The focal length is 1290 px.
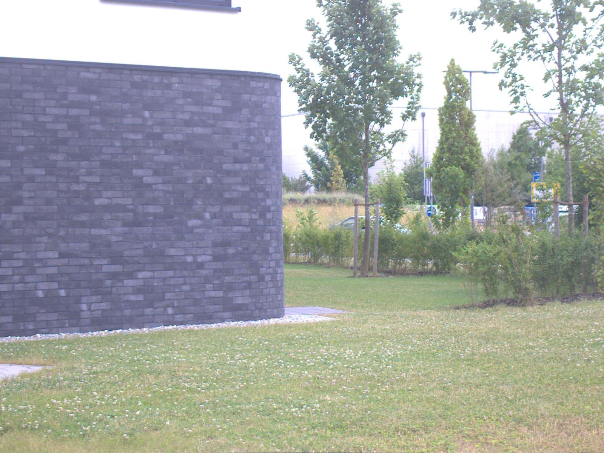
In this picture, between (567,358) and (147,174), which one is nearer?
(567,358)

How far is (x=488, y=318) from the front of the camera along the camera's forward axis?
1501cm

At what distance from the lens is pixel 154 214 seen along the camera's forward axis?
1434cm

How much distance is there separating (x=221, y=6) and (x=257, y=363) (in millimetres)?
5374

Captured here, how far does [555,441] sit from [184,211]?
772cm

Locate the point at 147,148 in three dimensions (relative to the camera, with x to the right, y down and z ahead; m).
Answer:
(-1.70, -0.85, 14.28)

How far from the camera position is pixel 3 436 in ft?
26.8

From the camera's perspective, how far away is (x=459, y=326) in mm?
14230

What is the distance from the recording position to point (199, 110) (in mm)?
14635

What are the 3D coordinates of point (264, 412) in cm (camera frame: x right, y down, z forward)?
(-25, 122, 857)

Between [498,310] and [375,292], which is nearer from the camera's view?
[498,310]

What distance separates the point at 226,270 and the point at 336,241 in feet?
48.4

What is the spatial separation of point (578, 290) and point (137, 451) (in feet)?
34.2

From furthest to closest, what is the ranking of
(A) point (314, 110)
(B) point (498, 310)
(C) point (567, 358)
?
1. (A) point (314, 110)
2. (B) point (498, 310)
3. (C) point (567, 358)

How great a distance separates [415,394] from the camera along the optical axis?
365 inches

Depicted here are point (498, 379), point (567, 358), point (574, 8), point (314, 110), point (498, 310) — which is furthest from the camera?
point (314, 110)

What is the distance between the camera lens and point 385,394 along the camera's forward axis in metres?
9.28

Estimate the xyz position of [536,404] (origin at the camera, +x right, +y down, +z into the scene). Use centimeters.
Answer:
(158, 119, 869)

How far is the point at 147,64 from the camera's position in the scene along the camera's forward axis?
1430 cm

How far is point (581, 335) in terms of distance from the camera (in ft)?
41.4

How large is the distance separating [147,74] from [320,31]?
10.9m

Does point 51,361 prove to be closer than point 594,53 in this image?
Yes

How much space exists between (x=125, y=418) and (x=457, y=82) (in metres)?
31.8
